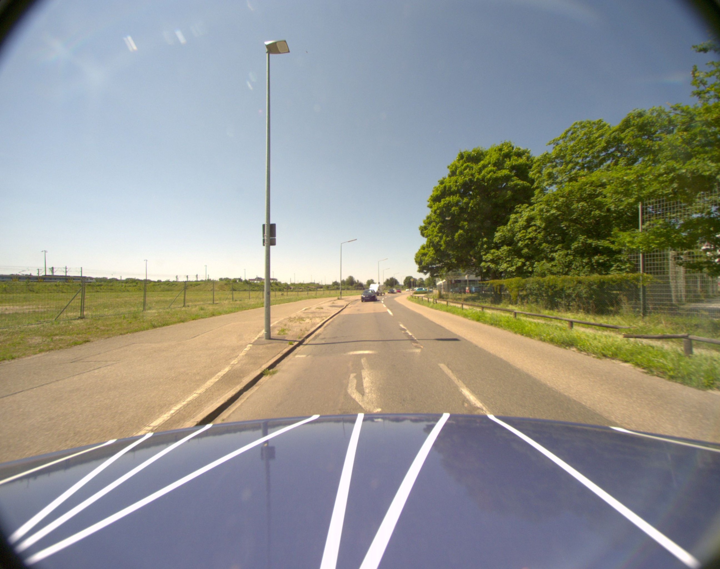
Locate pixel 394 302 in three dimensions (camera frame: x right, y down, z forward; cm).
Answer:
(324, 155, 2501)

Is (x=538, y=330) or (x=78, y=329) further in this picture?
(x=78, y=329)

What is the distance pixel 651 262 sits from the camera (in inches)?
545

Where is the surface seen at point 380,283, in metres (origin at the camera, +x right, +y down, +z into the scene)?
(4.08, -0.80, 55.23)

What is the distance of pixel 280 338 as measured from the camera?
8.25m

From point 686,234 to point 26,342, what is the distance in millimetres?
20667

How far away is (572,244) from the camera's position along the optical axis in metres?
14.1

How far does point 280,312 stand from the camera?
16.6 meters

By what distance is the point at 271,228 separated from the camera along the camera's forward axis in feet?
24.2

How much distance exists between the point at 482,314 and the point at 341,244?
2833cm

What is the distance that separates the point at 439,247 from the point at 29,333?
27.8 metres

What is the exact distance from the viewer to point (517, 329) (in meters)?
8.22

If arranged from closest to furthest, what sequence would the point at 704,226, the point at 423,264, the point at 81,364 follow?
1. the point at 81,364
2. the point at 704,226
3. the point at 423,264

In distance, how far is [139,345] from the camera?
23.0ft

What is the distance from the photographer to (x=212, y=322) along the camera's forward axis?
36.8 ft

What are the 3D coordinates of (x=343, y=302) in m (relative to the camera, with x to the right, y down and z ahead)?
(-2.06, 1.76, 28.79)

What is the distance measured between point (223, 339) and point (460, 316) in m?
10.6

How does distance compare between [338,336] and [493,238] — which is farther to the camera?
[493,238]

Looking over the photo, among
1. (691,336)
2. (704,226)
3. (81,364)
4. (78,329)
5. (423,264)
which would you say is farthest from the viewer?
(423,264)

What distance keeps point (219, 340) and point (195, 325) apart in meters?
3.81

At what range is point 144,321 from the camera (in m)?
11.4

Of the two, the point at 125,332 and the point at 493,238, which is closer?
the point at 125,332

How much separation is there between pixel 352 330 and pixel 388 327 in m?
1.40
